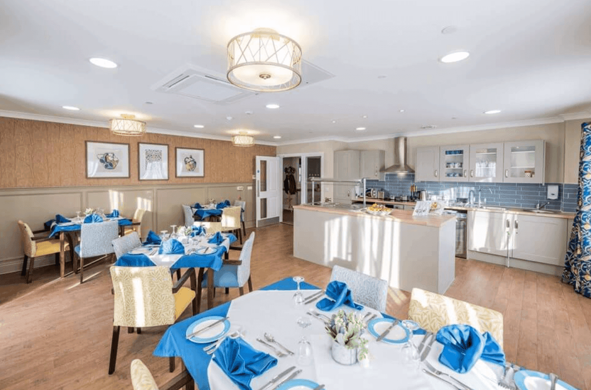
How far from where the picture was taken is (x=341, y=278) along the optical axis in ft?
7.05

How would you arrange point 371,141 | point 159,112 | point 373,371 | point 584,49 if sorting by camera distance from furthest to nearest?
point 371,141 → point 159,112 → point 584,49 → point 373,371

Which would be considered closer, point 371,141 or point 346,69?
point 346,69

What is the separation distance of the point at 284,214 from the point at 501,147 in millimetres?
6372

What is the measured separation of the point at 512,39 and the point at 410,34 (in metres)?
0.76

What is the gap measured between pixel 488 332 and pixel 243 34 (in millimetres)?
2059

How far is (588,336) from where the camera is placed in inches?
108

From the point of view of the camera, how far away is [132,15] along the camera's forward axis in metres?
1.74

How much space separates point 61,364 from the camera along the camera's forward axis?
2346 mm

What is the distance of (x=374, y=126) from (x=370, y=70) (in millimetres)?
3144

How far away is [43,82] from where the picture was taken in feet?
9.80

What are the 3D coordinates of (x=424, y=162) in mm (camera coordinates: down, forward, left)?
(-682, 6012, -2725)

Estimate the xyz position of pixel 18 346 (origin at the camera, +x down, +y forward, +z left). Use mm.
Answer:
(1376, 2568, 2510)

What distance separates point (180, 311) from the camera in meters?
2.42

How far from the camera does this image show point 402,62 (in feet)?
8.00

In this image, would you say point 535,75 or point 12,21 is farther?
point 535,75

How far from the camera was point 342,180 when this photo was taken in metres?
4.17

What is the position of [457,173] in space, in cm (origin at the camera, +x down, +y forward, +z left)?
(-44, 566, -324)

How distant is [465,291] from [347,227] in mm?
1750

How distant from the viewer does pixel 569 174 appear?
4465 mm

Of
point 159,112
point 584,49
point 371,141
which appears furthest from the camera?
point 371,141

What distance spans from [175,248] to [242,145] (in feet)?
11.7

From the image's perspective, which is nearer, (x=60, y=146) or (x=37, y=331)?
(x=37, y=331)
